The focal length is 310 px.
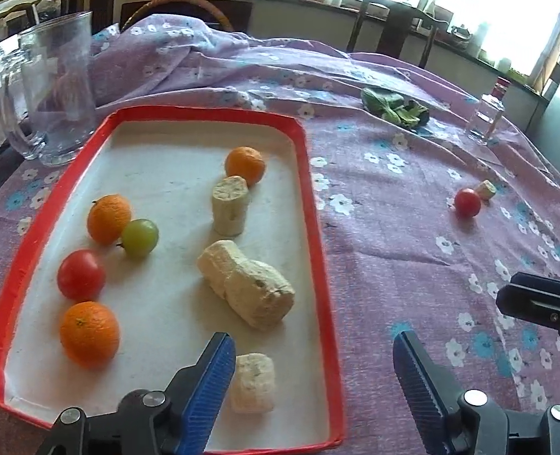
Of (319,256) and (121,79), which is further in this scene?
(121,79)

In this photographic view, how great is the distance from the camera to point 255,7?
134.8 centimetres

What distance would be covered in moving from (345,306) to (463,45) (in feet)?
5.923

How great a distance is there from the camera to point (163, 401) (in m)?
0.069

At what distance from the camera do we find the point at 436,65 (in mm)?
1354

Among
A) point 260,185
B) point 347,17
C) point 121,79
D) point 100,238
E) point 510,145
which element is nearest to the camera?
point 100,238

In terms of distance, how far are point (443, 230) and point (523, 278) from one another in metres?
0.112

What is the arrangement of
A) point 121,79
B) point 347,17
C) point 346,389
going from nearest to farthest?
point 346,389, point 121,79, point 347,17

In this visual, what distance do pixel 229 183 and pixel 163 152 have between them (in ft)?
0.383

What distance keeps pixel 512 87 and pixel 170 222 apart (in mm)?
1958

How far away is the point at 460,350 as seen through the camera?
187 mm

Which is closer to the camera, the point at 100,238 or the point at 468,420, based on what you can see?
the point at 468,420

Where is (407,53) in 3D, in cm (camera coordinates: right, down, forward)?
(62.1, -92.0, 132.6)

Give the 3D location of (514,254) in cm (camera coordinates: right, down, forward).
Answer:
(26.0, 2.5, 27.5)

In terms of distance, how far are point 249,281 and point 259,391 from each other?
58 millimetres

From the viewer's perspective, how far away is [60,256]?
0.631ft

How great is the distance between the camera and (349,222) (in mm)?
260

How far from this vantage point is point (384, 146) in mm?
378

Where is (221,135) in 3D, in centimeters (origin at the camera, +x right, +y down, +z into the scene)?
(-6.3, -9.8, 31.8)

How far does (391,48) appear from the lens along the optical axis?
4.152 feet

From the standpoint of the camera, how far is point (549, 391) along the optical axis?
16.1 cm

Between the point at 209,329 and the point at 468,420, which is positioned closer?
the point at 468,420

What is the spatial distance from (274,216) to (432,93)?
0.637 meters
